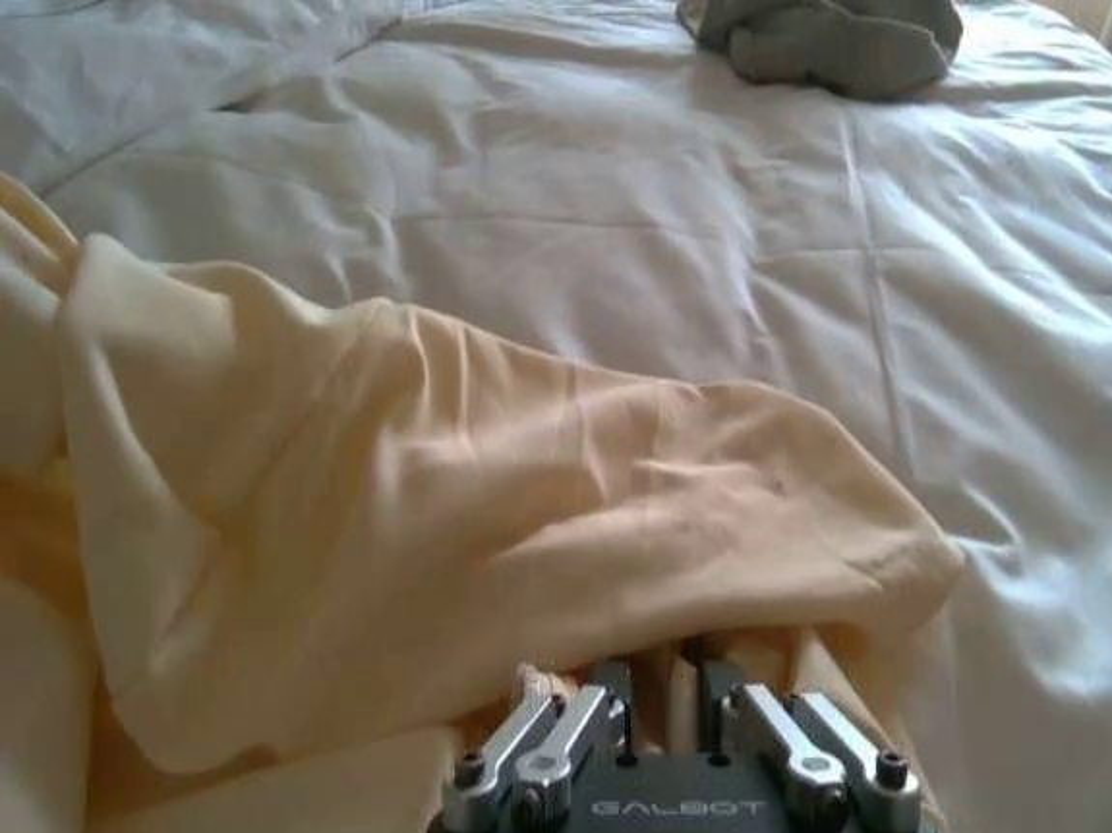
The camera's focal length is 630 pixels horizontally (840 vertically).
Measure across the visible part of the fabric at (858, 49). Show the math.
Actual span ≈ 31.9 cm
Edge pixels: (712, 49), (956, 49)
Apparent span = 956 − 712 = 244 px
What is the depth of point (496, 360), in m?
0.27
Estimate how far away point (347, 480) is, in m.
0.22
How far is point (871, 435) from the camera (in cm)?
32.7
